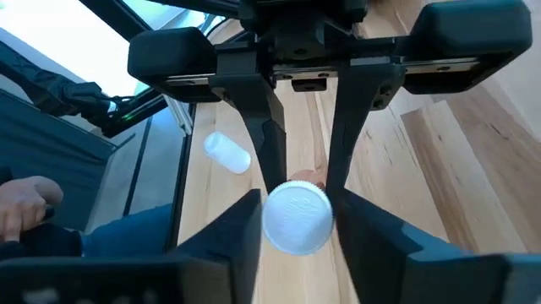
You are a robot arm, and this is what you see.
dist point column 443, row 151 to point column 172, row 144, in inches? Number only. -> 77.8
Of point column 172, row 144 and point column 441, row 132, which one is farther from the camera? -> point column 172, row 144
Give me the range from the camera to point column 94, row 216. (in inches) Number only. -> 83.2
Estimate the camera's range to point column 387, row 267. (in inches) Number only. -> 2.6
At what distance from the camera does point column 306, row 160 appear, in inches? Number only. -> 12.8
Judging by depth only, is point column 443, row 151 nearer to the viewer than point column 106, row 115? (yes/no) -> yes
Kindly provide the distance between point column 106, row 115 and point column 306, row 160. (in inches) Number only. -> 20.0
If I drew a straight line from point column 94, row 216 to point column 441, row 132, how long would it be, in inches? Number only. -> 98.0
